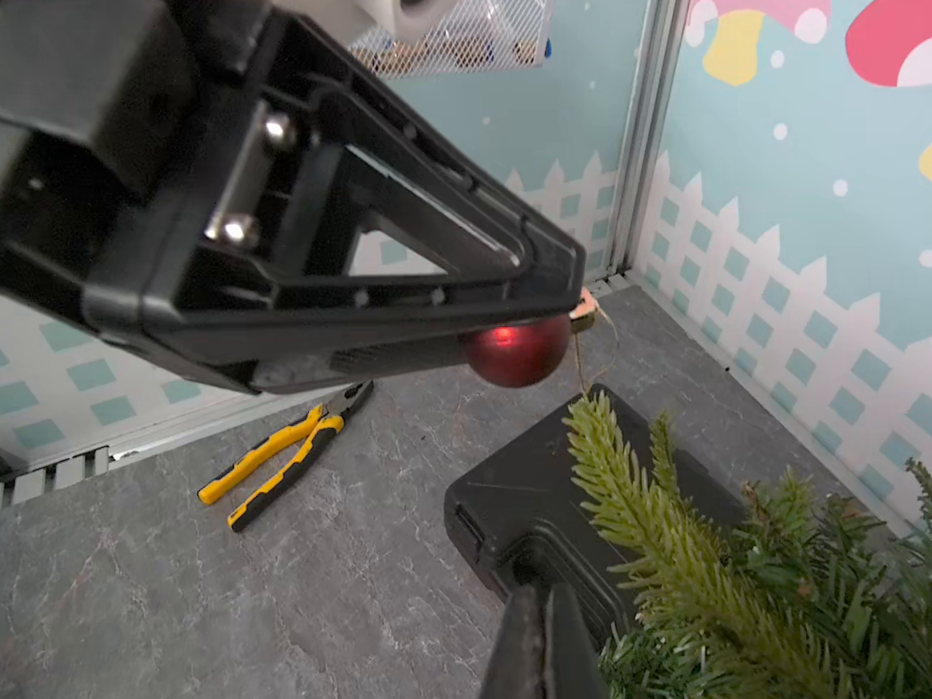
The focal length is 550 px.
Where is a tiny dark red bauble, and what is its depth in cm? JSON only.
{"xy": [513, 353], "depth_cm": 12.8}
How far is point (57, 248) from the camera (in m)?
0.086
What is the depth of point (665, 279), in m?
0.758
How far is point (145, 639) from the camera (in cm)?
39.6
